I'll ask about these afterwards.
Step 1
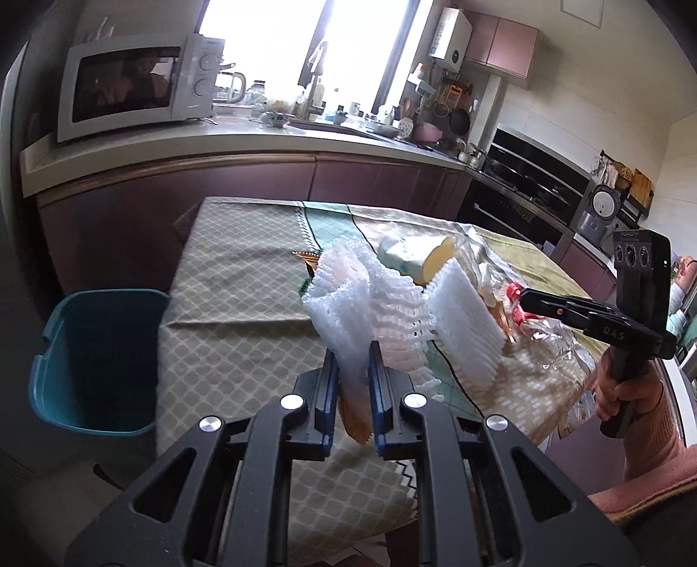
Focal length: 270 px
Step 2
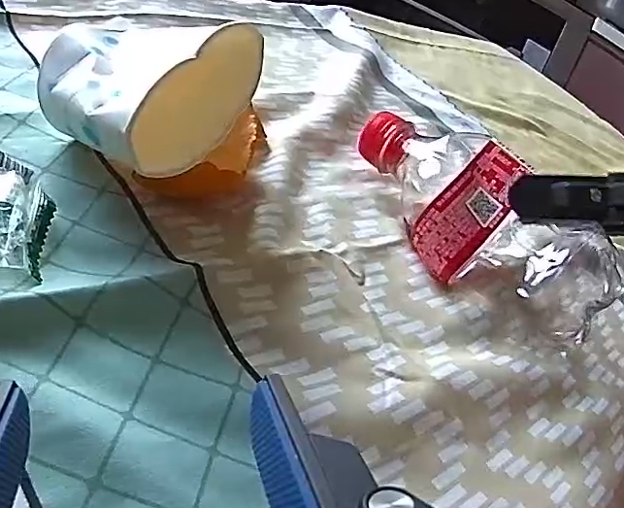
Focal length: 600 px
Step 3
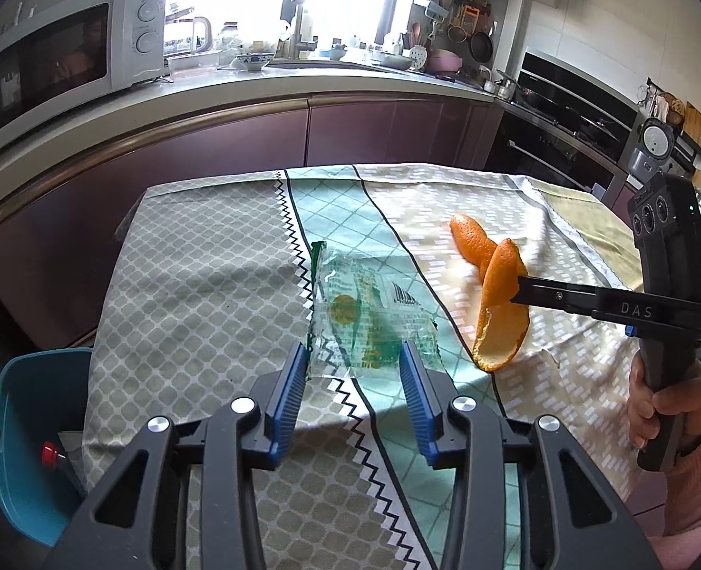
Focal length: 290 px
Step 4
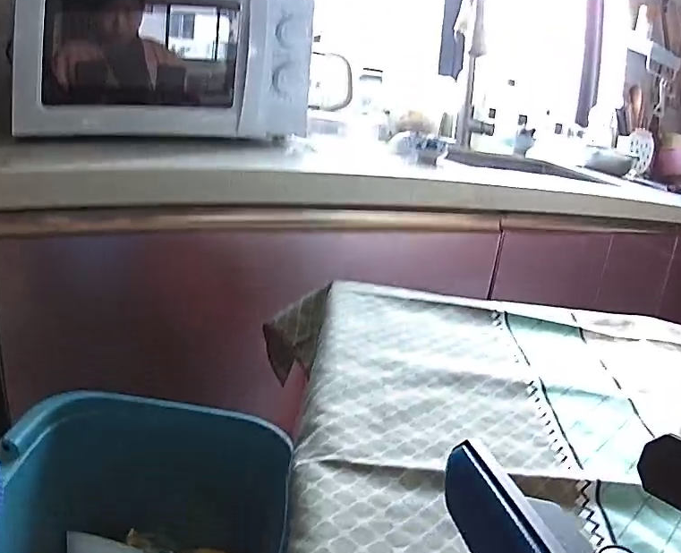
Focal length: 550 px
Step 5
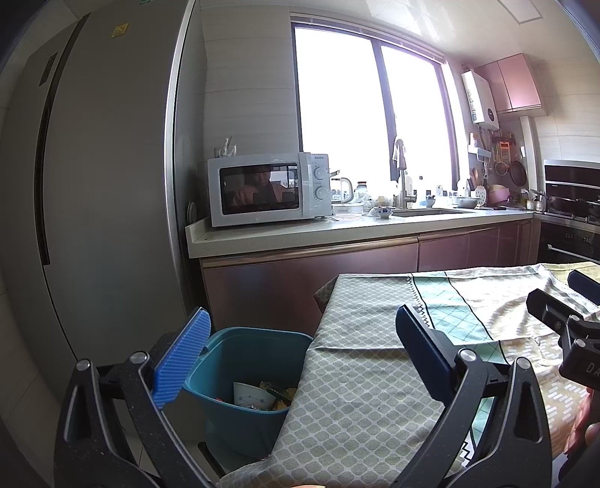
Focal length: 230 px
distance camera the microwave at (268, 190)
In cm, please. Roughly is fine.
81

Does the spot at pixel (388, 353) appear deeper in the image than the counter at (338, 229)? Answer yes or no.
no

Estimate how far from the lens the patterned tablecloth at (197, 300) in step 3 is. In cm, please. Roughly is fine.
18

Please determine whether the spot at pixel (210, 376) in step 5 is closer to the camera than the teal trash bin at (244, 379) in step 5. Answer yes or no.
yes

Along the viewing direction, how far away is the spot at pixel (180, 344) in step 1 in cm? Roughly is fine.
17

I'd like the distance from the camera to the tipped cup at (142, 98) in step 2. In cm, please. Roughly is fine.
20

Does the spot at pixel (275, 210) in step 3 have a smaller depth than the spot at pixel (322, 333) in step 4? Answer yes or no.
yes

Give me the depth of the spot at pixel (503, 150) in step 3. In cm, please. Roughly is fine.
147

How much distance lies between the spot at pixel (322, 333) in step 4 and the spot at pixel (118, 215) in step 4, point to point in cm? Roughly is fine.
28

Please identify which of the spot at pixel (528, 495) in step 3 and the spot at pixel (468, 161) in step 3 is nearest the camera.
spot at pixel (528, 495) in step 3

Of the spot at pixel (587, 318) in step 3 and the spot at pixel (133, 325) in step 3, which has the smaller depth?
spot at pixel (133, 325) in step 3

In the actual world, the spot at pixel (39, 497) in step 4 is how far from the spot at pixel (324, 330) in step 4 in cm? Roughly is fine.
26

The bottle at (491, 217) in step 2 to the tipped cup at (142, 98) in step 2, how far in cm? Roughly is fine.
16

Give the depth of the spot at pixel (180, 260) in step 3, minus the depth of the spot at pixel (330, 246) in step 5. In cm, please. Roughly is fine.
-48

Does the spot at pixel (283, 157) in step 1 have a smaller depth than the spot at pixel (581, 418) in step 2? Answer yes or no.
no

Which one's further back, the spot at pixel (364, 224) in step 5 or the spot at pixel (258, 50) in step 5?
spot at pixel (258, 50) in step 5

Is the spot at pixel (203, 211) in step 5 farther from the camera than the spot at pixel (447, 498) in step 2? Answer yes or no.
yes

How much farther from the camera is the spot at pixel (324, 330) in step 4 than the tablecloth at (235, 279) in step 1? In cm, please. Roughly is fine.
21

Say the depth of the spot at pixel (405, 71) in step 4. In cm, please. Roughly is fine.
131

